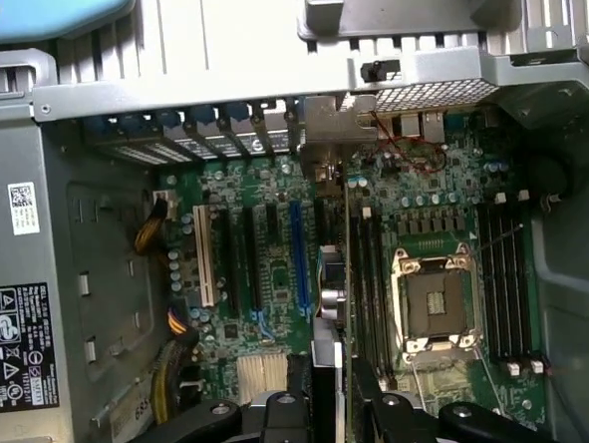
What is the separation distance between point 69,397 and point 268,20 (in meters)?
0.333

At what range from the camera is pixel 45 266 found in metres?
0.197

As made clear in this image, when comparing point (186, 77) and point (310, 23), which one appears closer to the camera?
point (186, 77)

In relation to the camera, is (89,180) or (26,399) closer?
(26,399)

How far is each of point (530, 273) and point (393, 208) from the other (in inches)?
5.37

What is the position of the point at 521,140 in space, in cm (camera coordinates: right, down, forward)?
(20.1, -7.2, 34.1)

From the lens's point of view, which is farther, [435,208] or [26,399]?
[435,208]

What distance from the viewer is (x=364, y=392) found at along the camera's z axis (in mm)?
102

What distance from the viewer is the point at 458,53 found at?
192mm

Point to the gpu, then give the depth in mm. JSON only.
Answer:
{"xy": [328, 295], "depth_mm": 139}

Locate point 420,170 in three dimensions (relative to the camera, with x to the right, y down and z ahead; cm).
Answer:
(11.0, -4.5, 34.3)

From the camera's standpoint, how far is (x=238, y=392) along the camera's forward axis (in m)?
0.341

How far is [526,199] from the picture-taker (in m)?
0.325

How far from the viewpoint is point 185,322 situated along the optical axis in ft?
1.122

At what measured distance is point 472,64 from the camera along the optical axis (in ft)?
0.630

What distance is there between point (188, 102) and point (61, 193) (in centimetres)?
8.6

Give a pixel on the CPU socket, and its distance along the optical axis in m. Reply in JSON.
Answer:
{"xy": [436, 300], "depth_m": 0.343}

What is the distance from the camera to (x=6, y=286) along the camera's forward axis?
0.196 meters

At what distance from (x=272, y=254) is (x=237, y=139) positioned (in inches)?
4.64
